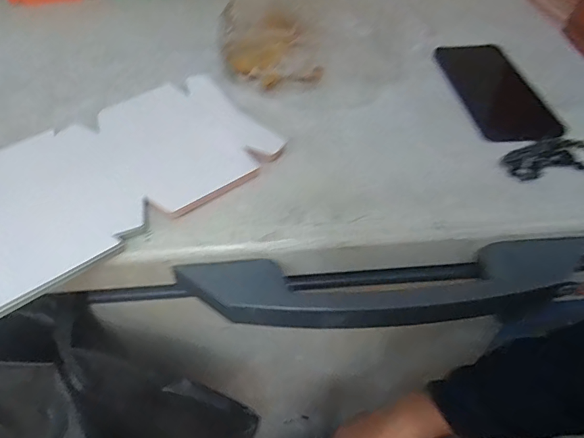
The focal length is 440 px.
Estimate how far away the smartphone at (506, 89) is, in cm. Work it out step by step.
Opposite edges: (435, 49), (564, 133)
True size parallel to the image plane ≈ 17.3 cm
Apparent size = √((564 − 435)² + (133 − 49)²) = 154 px
Depth = focal length × true size / apparent size = 440 × 17.3 / 154 = 49.4 cm
